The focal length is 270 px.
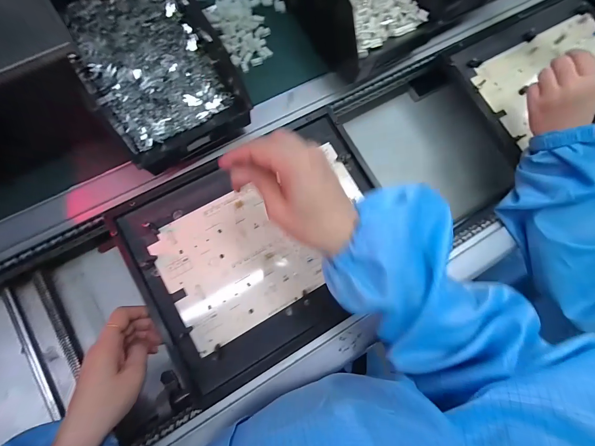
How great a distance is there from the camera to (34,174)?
36.7 centimetres

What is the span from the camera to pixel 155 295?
33.6cm

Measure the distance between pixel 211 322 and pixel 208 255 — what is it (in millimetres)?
84

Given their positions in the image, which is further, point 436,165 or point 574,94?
point 436,165

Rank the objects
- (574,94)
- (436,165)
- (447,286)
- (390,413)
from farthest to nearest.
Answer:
(436,165) → (574,94) → (447,286) → (390,413)

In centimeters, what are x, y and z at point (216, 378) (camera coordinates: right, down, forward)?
(-9.9, 19.0, 32.5)

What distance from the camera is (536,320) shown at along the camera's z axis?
0.744 feet

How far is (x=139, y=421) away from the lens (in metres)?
0.355

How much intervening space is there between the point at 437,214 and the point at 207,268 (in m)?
0.273

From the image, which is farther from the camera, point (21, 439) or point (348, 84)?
point (348, 84)

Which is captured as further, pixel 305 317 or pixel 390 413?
pixel 305 317

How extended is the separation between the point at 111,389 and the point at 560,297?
52.8 cm

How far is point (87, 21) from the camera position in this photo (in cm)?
30.1

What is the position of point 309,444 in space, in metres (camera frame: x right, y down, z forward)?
(0.009, 0.161, 0.194)

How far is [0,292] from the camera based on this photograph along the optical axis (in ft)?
1.197

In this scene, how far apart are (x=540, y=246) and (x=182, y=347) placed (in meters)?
0.479

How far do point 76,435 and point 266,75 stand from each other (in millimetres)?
464

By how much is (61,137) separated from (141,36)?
204mm

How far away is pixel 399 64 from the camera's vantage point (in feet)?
1.390

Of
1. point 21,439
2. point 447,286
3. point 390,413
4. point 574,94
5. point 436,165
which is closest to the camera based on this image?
point 390,413

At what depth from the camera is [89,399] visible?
0.813 feet

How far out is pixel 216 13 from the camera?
0.380 metres

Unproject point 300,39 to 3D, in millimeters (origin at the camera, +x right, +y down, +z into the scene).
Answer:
(5, -283, 411)
